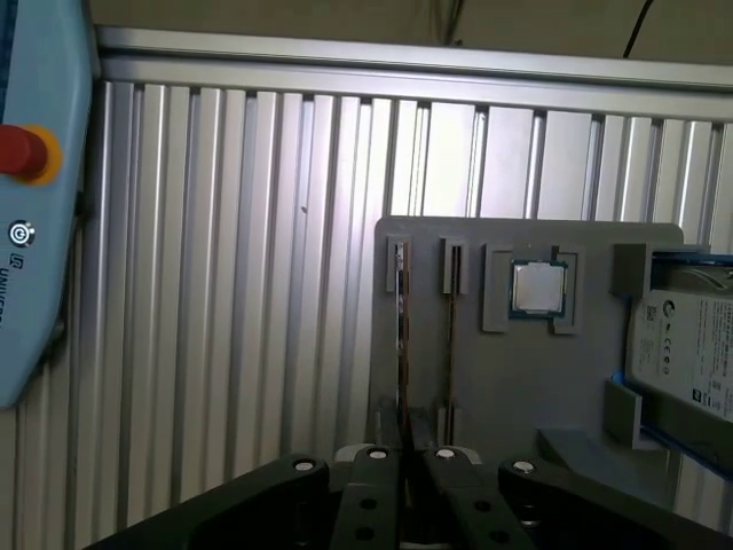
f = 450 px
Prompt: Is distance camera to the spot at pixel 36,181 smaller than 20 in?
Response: Yes

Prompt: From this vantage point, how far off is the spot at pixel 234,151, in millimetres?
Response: About 311 mm from the camera.

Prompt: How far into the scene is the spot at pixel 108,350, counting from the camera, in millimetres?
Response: I'd estimate 323 mm.

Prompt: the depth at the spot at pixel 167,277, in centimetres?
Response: The spot at pixel 167,277 sits about 31.8 cm away.

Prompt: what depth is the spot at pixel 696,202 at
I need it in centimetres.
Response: Depth: 30.0 cm.

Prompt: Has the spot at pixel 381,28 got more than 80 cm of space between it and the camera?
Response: No

